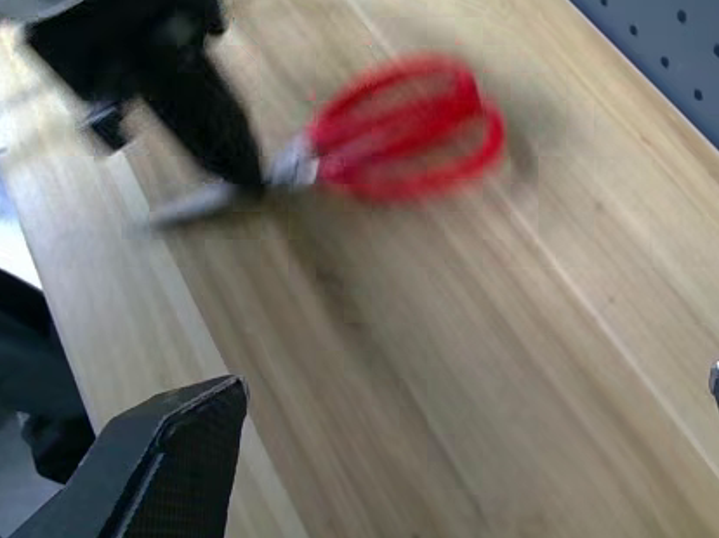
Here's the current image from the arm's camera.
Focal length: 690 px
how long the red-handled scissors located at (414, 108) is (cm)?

I'd put the red-handled scissors located at (414, 108) at 10.8 cm.

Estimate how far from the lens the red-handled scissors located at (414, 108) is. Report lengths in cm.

It's 32.3 cm away.

